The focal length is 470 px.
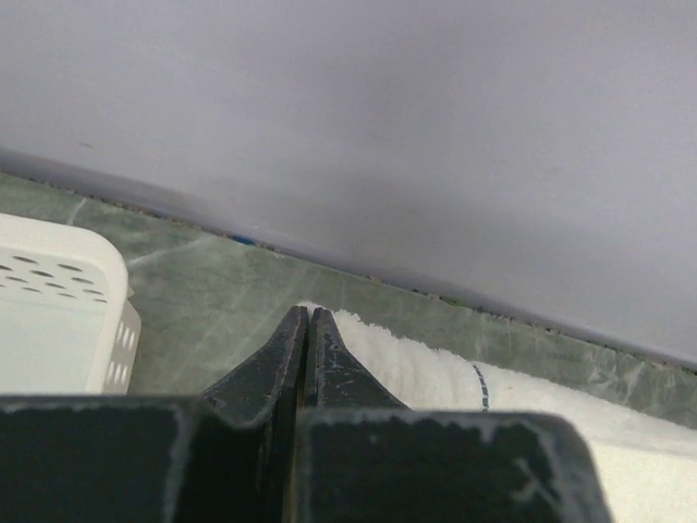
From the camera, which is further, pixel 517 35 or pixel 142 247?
pixel 142 247

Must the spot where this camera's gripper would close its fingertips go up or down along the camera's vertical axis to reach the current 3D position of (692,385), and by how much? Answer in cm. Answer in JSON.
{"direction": "down", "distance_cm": 5.7}

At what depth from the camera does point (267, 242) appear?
0.258 meters

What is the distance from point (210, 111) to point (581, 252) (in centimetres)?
15.8

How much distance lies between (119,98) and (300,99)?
0.073 meters

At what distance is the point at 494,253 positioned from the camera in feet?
0.718

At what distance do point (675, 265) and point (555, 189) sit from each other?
0.074 metres

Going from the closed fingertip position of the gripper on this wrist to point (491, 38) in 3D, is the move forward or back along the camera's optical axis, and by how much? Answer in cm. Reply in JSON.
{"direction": "back", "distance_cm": 3.4}

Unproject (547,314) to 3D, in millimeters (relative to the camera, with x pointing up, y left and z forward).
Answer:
(-30, -114, 273)

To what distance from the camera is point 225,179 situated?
0.685ft

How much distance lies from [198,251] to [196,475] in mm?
220

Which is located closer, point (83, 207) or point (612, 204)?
point (612, 204)

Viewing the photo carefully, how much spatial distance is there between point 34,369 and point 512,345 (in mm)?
246

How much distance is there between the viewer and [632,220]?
0.568 ft

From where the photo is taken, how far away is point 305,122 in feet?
0.518

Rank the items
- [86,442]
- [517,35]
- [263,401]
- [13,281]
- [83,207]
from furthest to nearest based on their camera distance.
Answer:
[83,207] > [13,281] > [517,35] > [263,401] > [86,442]

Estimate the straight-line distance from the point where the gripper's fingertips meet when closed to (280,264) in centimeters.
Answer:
10.7

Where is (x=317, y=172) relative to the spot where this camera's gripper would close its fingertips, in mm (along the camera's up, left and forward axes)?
(53, 1, 37)

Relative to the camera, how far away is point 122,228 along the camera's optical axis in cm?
23.7

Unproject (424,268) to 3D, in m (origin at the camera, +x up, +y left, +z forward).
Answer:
(-0.004, -0.040, 0.253)

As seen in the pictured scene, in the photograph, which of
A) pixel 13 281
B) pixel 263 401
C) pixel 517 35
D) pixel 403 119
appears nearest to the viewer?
pixel 263 401

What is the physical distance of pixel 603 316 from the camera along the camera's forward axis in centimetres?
26.3

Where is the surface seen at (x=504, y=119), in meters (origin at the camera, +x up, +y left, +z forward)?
(0.042, -0.046, 0.139)

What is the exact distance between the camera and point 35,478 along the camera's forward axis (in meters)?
0.030

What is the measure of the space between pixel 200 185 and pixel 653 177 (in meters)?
0.180

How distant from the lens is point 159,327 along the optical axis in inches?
9.00

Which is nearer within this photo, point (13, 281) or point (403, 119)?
point (403, 119)
